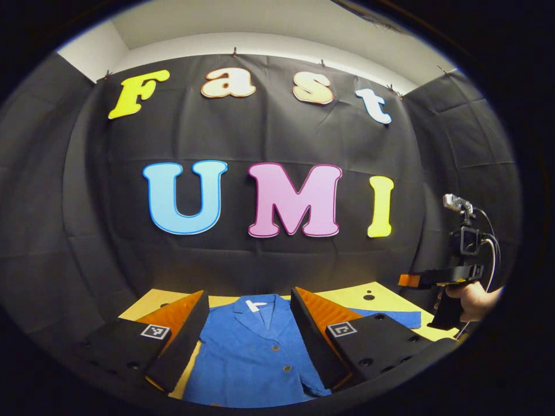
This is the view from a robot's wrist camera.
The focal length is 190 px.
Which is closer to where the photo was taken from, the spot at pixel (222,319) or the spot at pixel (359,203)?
The spot at pixel (222,319).

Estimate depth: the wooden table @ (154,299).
Approximately 0.575 m.

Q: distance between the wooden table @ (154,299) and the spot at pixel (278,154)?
Approximately 0.867 m.

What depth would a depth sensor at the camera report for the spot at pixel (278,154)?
Approximately 0.677 m.

